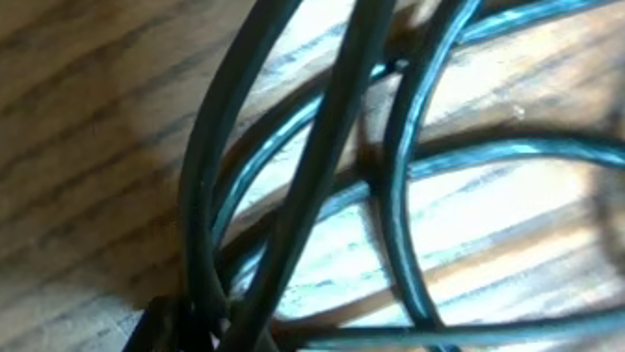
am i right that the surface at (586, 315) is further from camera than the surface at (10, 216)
Yes
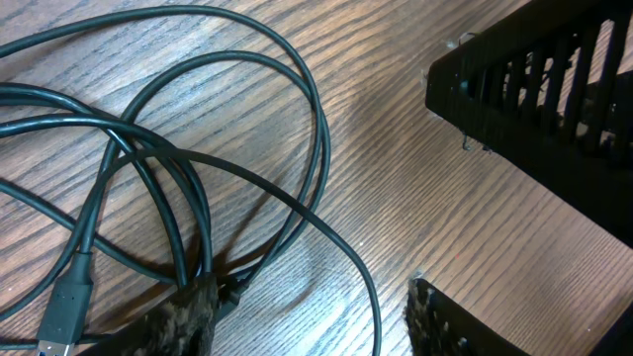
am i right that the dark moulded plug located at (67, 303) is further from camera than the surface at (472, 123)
Yes
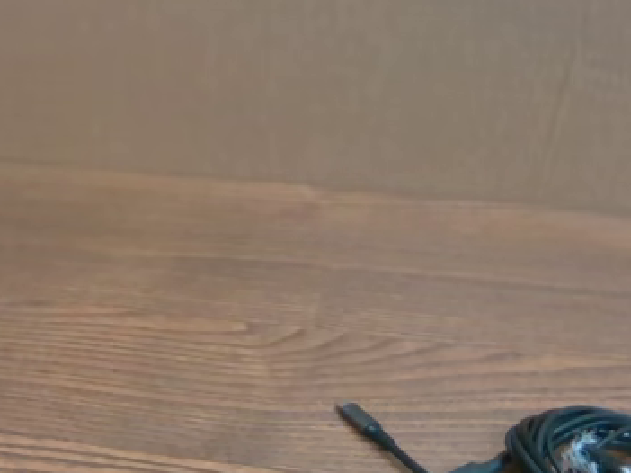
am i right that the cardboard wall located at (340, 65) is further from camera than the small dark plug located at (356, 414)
Yes
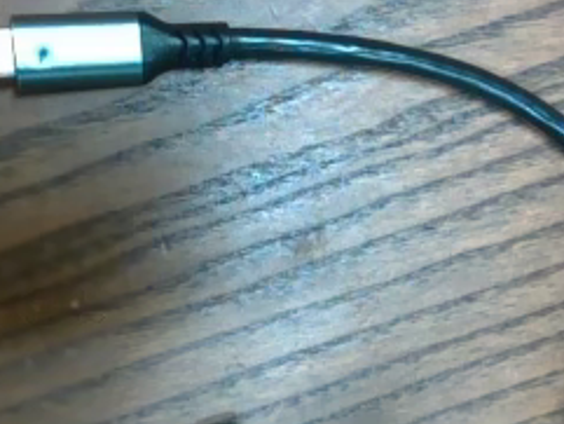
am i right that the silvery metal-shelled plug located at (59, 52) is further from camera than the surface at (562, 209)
No
